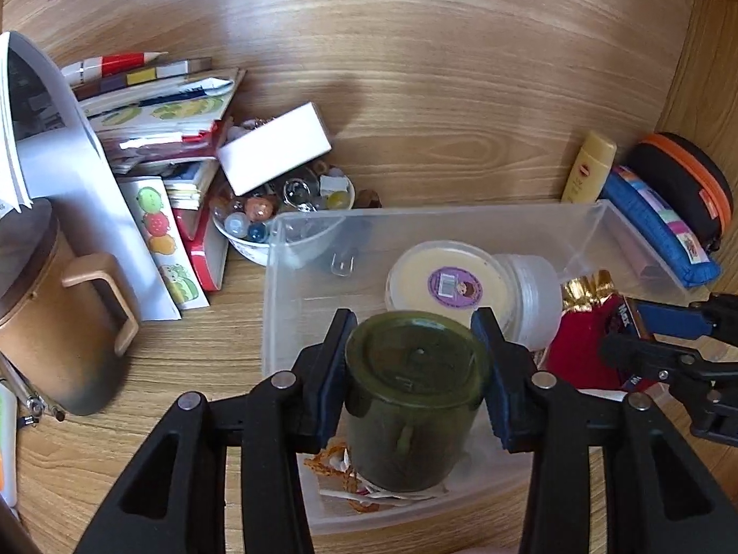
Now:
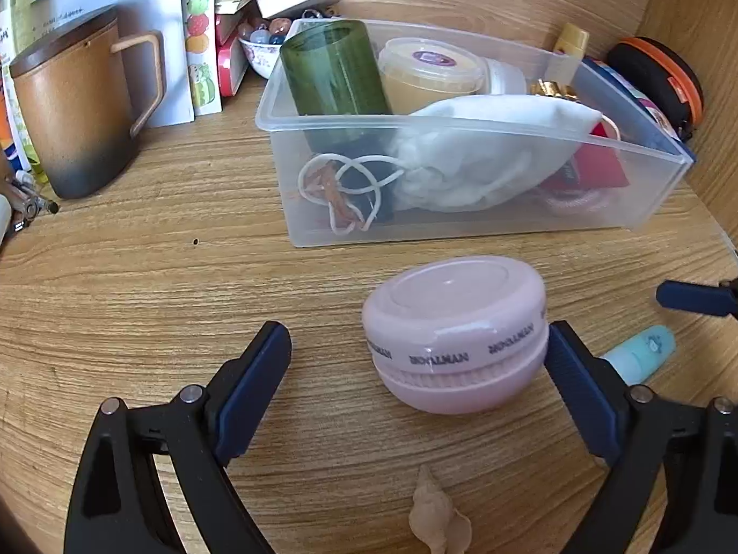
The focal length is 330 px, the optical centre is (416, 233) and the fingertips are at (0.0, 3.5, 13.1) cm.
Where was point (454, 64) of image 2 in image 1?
[479, 294]
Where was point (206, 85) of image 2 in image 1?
[186, 284]
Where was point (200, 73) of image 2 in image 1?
[175, 274]
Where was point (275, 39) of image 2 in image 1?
[254, 231]
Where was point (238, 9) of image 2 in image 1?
[201, 199]
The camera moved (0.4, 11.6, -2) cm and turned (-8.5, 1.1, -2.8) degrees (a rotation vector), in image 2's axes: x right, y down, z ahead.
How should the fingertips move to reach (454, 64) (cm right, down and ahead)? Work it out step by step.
Same point in image 1: (479, 294)
Lens distortion: too large to triangulate
Estimated depth ≈ 19.1 cm
Right of the camera ≈ 2.4 cm
Down from the camera ≈ -10.9 cm
From the fingertips = (right, down, depth) - fingertips = (2.4, -10.9, 19.1) - (0.0, 3.5, 13.1) = (2.4, -14.4, 6.0) cm
Would closing now pinch that exact spot? no
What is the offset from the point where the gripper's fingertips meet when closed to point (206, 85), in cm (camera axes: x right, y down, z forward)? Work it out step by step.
Same point in image 1: (186, 284)
Lens distortion: too large to triangulate
Estimated depth ≈ 20.2 cm
Right of the camera ≈ -16.5 cm
Down from the camera ≈ -11.7 cm
From the fingertips = (right, down, depth) - fingertips = (-16.5, -11.7, 20.2) - (0.0, 3.5, 13.1) = (-16.5, -15.2, 7.1) cm
Would closing now pinch that exact spot? no
